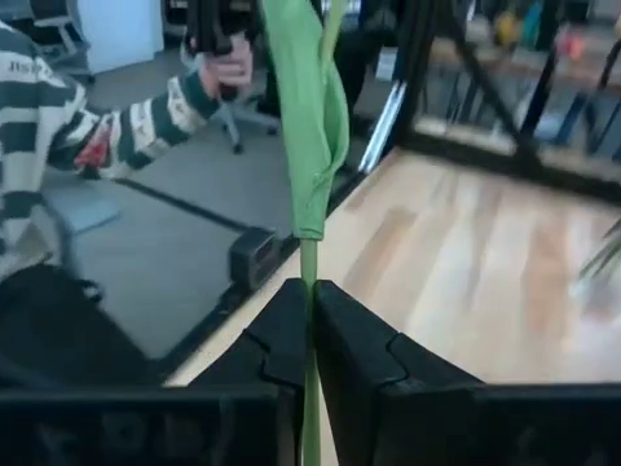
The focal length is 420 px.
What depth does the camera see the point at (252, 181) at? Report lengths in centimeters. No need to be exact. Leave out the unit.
221
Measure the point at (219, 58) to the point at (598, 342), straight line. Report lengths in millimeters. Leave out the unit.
503
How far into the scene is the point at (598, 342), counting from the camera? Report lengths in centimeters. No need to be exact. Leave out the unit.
41
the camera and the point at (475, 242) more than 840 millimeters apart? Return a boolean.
false
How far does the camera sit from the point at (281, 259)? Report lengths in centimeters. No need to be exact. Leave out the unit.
46
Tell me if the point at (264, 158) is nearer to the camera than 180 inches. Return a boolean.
true
